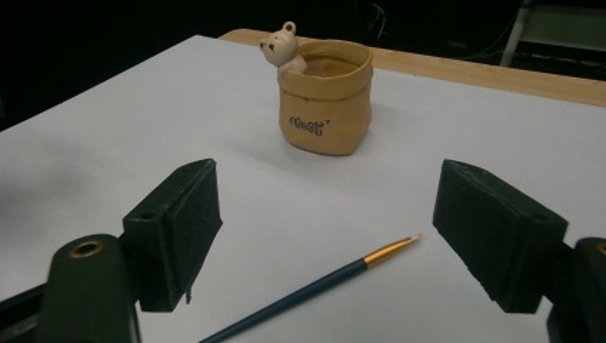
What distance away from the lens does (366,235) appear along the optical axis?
214mm

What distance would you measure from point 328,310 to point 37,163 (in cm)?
33.7

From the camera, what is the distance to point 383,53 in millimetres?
459

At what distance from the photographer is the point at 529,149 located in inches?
9.94

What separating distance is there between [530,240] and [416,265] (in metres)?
0.14

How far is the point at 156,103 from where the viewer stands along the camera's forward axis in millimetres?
388

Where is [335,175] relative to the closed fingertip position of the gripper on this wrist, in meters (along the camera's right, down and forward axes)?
(0.018, -0.003, 0.147)

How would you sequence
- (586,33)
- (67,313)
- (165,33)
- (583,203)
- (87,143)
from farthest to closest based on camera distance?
(586,33), (165,33), (87,143), (583,203), (67,313)

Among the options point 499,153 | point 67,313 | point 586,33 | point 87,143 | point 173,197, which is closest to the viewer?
point 67,313

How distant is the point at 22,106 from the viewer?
0.50m

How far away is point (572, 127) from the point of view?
264 millimetres

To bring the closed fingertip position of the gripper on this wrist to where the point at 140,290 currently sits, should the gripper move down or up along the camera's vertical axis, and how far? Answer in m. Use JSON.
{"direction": "down", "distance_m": 0.021}

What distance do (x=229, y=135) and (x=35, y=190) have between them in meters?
0.19

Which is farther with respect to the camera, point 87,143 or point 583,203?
point 87,143

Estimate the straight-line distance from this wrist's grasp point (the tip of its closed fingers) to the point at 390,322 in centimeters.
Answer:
10.5

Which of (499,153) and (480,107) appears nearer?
(499,153)

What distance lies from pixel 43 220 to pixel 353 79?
282mm

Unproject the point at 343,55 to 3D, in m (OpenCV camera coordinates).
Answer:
(0.036, -0.101, 0.270)

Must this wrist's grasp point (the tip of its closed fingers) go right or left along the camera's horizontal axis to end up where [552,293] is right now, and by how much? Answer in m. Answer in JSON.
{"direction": "right", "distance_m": 0.046}

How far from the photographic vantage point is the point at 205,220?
8.8cm

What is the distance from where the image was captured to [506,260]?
0.236 feet

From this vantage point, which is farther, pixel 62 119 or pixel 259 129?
pixel 62 119

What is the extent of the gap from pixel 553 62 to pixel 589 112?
70.45 inches

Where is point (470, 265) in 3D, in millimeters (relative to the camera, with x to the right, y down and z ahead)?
(47, 26, 85)

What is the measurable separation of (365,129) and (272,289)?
154 mm

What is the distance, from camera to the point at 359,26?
5.439 feet

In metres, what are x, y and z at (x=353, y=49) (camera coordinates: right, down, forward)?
(0.043, -0.102, 0.260)
